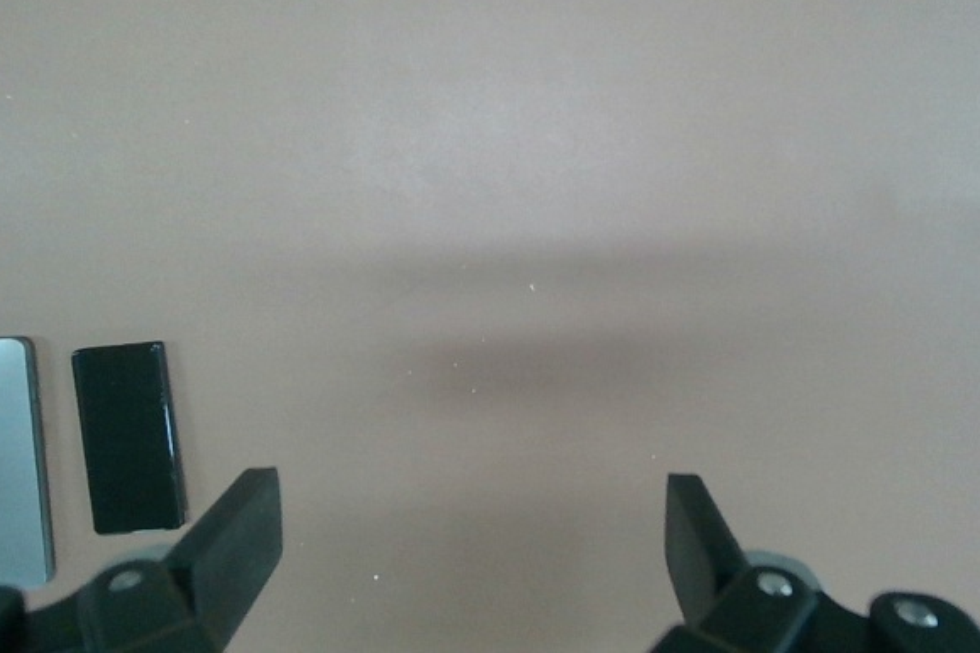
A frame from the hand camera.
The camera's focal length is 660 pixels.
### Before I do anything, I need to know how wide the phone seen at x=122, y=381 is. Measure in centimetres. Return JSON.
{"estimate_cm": 7.7}

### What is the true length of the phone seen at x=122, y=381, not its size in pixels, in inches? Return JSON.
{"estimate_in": 6.2}

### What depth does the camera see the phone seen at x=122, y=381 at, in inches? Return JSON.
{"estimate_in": 21.0}

